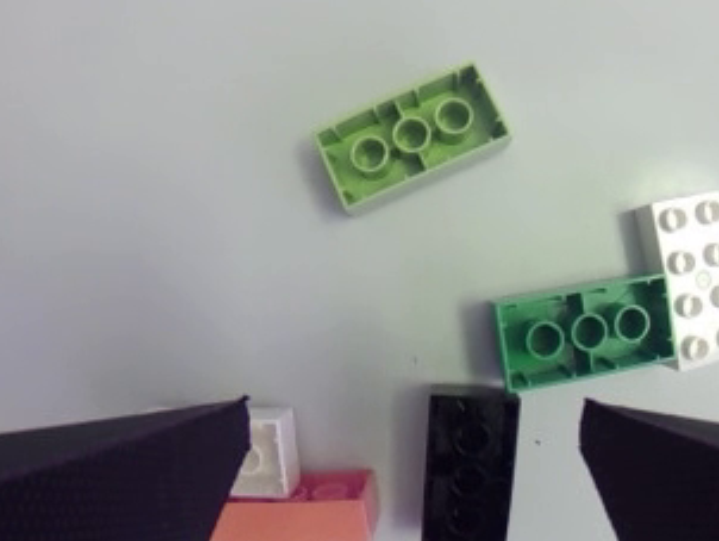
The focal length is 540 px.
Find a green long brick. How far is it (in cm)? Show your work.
Location: (434, 127)
Opposite edges: (328, 175), (492, 103)
Apparent size = sqrt((492 - 328)^2 + (175 - 103)^2) = 179 px
Physical size: about 6.4 cm
Distance from the camera = focal length * physical size / apparent size = 540 * 6.4 / 179 = 19.3 cm
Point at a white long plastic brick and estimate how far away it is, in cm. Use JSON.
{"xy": [684, 222], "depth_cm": 17.9}
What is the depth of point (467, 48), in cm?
20.3
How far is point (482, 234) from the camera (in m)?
0.203
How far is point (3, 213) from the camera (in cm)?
21.4
